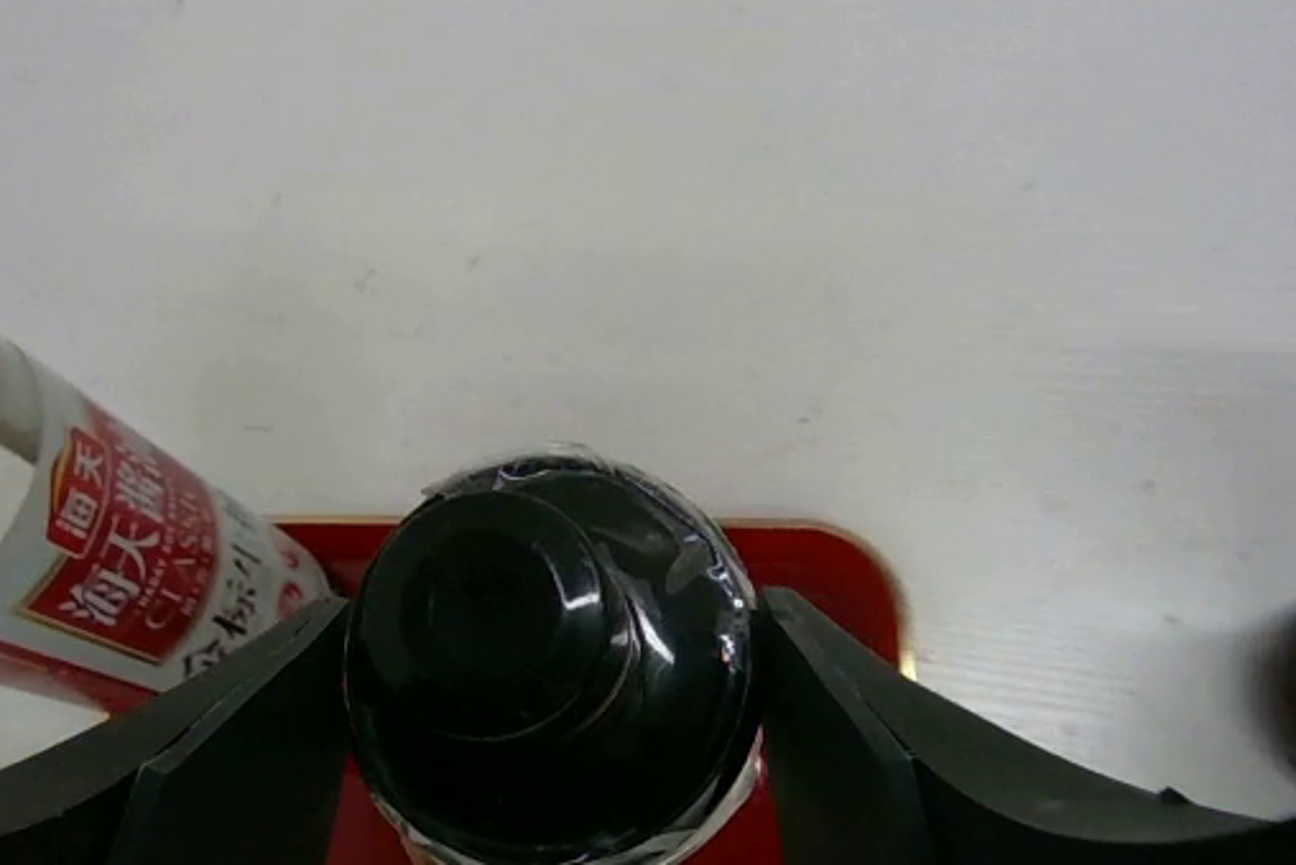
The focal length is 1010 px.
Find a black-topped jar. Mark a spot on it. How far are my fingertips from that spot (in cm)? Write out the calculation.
Where the fingertips would meet: pixel (555, 616), depth ~ 14.9 cm
Black-topped jar: pixel (552, 705), depth ~ 11.4 cm
Ahead = object depth - fingertip depth = 11.4 - 14.9 = -3.5 cm
Right of the fingertips ~ 0.1 cm
Down from the fingertips ~ 0.6 cm
Total distance = sqrt(ahead**2 + right**2 + down**2) = sqrt((-3.5)**2 + 0.1**2 + 0.6**2) = 3.6 cm
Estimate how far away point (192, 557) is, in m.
0.22
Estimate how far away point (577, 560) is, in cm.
11.6
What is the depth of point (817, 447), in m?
0.32
